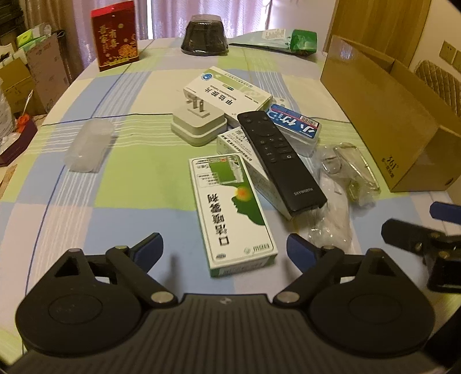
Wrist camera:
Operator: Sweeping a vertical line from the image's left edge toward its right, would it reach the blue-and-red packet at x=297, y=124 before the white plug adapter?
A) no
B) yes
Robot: A
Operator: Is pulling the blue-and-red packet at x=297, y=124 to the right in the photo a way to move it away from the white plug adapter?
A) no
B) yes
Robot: B
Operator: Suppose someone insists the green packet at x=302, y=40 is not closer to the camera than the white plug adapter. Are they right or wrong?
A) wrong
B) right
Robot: B
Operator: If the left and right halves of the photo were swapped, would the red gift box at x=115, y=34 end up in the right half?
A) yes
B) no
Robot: A
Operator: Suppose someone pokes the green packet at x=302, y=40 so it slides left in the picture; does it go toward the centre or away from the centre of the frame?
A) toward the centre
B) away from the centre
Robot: A
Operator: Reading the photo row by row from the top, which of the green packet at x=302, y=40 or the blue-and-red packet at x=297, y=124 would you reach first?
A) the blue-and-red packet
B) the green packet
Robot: B
